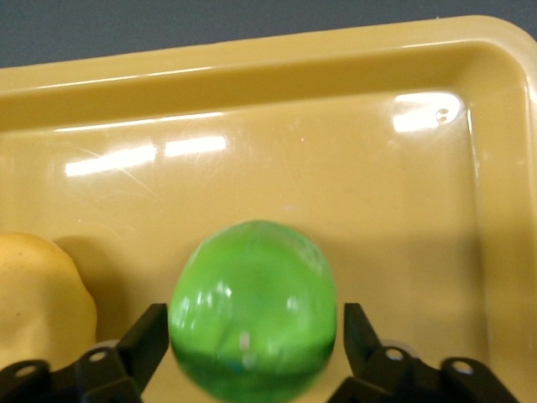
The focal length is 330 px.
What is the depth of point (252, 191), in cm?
18.5
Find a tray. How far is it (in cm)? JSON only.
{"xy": [381, 140], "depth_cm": 18.1}
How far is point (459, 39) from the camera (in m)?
0.15
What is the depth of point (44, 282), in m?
0.14
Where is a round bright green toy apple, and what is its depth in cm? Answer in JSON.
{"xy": [252, 318], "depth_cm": 11.7}
